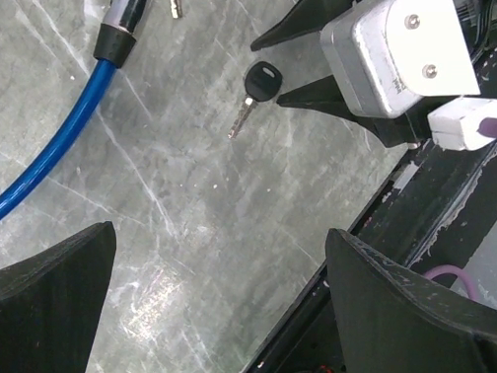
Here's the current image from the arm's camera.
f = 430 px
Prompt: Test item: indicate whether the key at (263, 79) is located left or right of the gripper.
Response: right

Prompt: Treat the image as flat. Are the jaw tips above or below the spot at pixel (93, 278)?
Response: above

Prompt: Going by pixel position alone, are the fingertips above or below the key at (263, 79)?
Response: below

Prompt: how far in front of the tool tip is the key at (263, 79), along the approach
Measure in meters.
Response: approx. 0.186 meters

